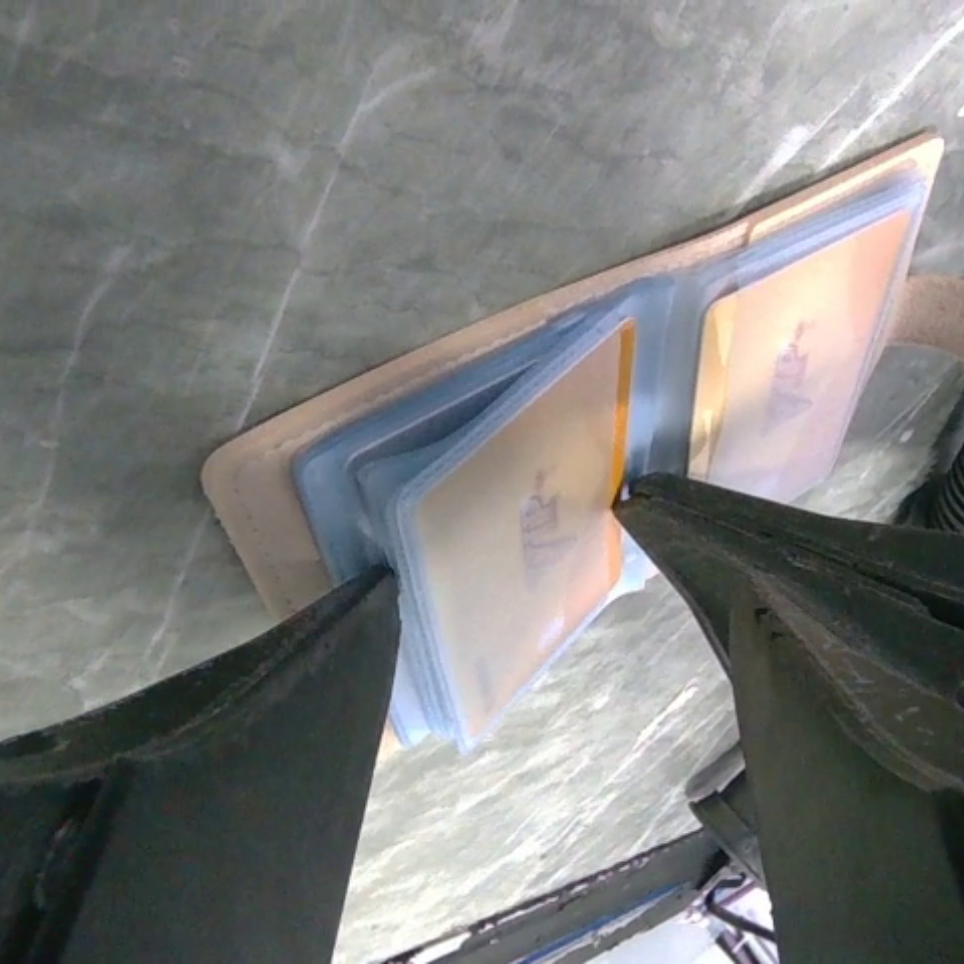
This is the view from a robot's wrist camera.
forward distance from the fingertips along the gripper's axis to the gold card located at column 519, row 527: 1.5 centimetres
